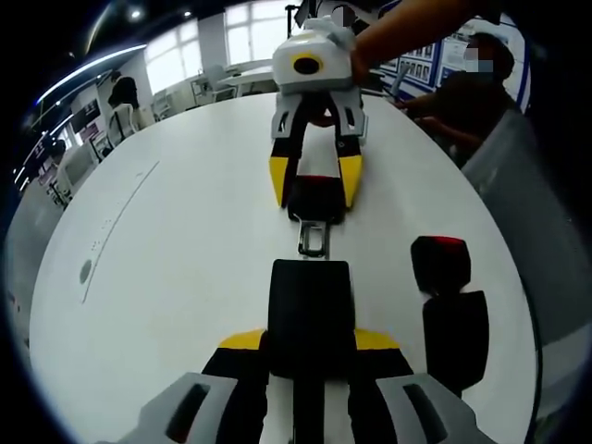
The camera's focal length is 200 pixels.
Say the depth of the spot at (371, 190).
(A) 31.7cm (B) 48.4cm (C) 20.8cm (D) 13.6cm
C
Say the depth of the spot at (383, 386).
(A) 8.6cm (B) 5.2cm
B
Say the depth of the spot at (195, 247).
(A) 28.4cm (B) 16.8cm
B
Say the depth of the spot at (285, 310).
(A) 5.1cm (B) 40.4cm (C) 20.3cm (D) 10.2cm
D
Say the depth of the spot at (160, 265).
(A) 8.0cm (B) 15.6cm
B
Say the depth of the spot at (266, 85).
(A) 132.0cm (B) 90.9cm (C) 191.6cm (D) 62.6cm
C
